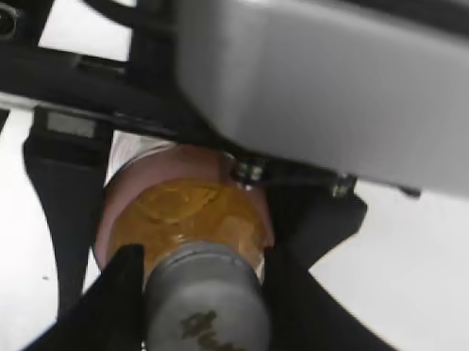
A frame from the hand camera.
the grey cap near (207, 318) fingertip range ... 2 centimetres
